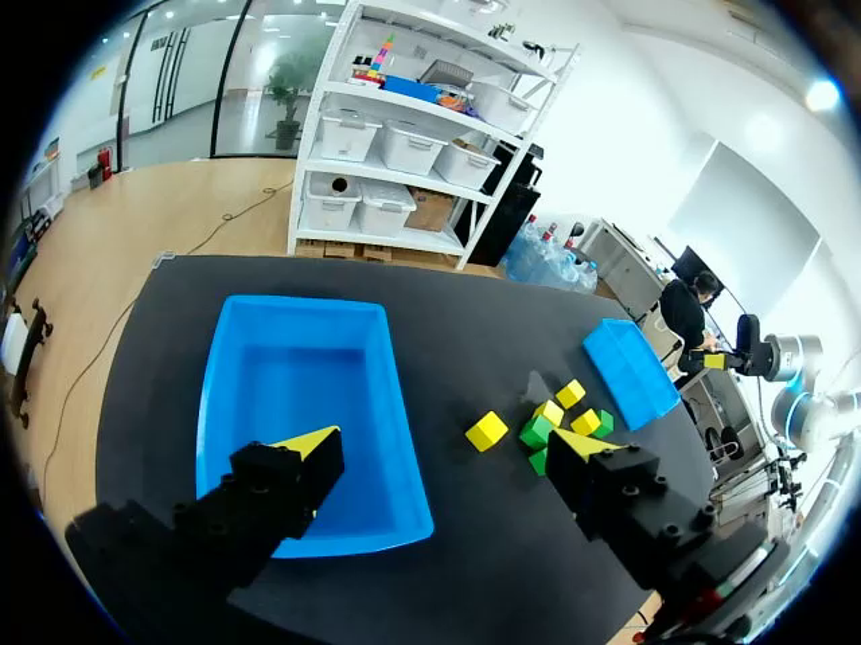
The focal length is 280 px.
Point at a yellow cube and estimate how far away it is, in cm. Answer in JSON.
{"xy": [489, 430], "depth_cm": 29.1}
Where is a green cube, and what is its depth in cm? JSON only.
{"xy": [536, 430], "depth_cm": 31.6}
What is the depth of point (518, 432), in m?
0.34
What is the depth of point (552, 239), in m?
1.97
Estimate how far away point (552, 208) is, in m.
2.16
